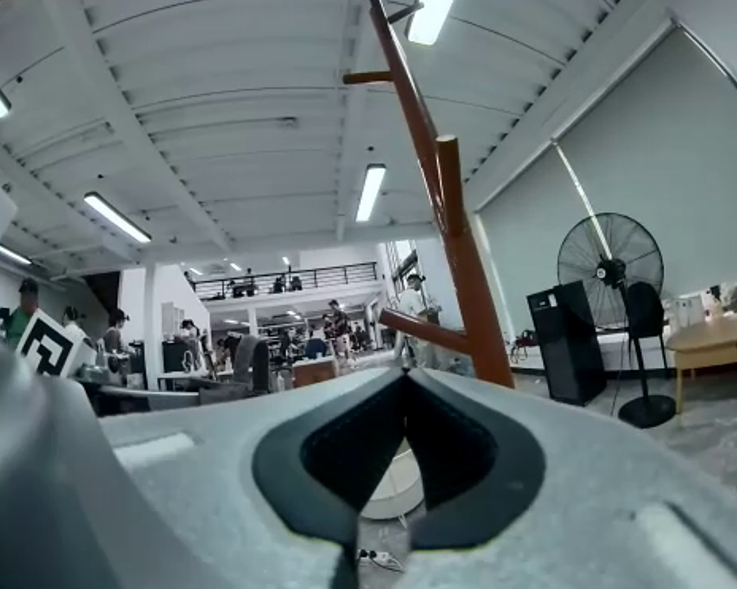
> Let me know the depth of the surface at (488, 143).
A: 4.76 m
B: 9.97 m
C: 2.27 m
D: 20.87 m
C
> Let me know the depth of the surface at (547, 108).
A: 1.03 m
B: 0.69 m
C: 1.53 m
D: 0.47 m
C
> Let me know the depth of the surface at (293, 351).
A: 10.49 m
B: 5.60 m
C: 2.99 m
B
> Let me know the depth of the surface at (583, 208).
A: 3.25 m
B: 1.70 m
B
> Let me know the depth of the surface at (531, 324).
A: 4.72 m
B: 2.70 m
B
> Let me know the depth of the surface at (192, 194).
A: 1.64 m
B: 3.82 m
C: 1.07 m
D: 2.50 m
D
